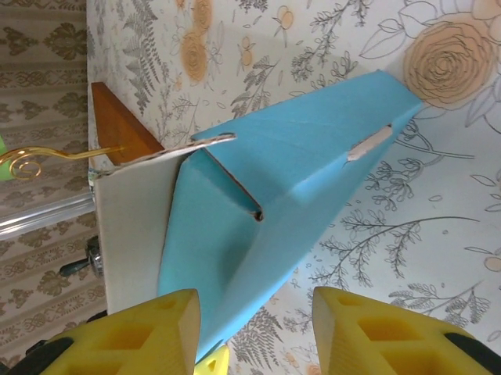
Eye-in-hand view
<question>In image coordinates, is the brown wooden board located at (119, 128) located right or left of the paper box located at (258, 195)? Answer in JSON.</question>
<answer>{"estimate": "left"}</answer>
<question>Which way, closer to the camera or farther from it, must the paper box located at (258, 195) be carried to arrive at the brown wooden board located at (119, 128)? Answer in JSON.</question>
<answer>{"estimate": "farther"}</answer>
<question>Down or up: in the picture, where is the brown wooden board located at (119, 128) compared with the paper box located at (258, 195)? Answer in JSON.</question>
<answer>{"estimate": "up"}</answer>
